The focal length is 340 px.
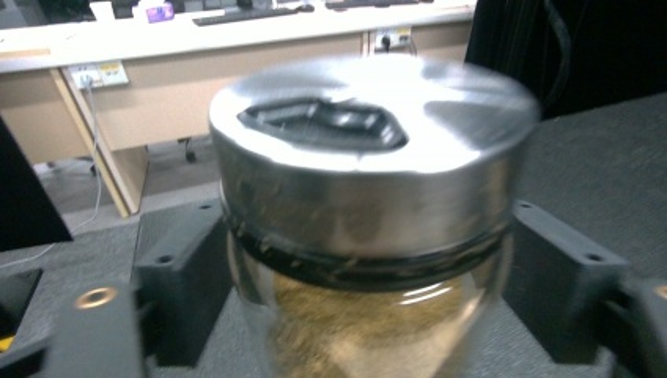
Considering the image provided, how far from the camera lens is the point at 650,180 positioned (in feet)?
0.84

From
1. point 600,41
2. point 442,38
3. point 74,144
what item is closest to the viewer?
point 600,41

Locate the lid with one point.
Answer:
(370,148)

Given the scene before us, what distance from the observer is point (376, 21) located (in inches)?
58.47

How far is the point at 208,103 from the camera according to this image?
143.6cm

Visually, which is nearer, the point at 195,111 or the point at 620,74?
the point at 620,74

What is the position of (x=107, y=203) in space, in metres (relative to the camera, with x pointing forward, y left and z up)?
(1.622, 1.071, -0.074)

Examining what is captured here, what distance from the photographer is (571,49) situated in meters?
1.21

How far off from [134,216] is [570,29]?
190.4 centimetres

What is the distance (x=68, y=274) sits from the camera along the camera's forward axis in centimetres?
122.4

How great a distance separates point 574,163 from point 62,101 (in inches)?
62.53

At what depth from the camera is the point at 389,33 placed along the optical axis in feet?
5.06

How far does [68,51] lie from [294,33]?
81.4cm

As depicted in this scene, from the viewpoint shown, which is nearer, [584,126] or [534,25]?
[584,126]

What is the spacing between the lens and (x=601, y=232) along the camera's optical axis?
0.695 ft

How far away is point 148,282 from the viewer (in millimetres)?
66

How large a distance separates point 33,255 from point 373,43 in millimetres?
1649

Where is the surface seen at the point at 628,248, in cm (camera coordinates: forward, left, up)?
(20.0, -17.6, -3.5)
